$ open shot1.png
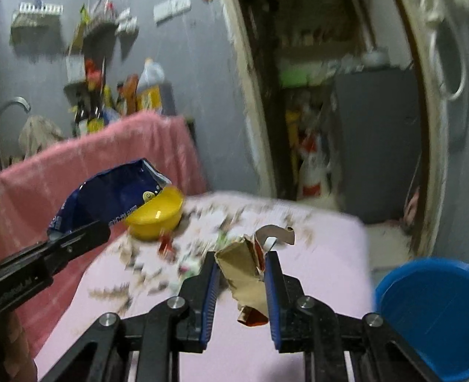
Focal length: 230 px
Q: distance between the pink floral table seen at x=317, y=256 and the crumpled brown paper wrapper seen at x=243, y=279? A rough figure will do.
Looks like 0.2 m.
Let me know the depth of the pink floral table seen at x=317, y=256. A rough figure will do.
Close to 0.3 m.
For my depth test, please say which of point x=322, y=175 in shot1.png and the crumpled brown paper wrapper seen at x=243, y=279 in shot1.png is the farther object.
Point x=322, y=175 in shot1.png, it's more distant.
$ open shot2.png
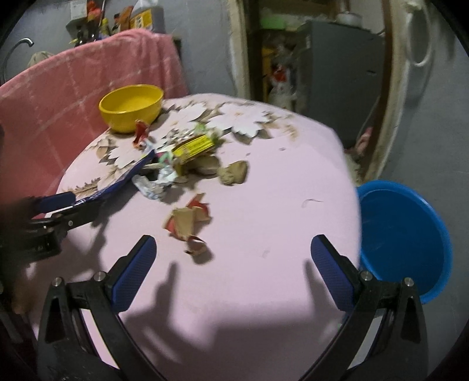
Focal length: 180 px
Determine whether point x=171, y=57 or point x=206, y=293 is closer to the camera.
Point x=206, y=293, it seems.
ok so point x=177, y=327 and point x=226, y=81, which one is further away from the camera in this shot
Point x=226, y=81 sits farther back.
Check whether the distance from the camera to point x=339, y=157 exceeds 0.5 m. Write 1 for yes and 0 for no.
0
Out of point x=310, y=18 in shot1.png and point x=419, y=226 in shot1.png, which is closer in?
Point x=419, y=226 in shot1.png sits closer.
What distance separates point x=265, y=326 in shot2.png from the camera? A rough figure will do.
Roughly 0.1 m from the viewpoint.
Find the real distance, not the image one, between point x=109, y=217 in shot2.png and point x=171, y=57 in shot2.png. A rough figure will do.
About 0.6 m, straight-line.
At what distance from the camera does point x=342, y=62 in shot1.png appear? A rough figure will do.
I'd say 1.6 m.
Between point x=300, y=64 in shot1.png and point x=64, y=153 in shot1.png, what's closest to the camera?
Point x=64, y=153 in shot1.png is closer to the camera.
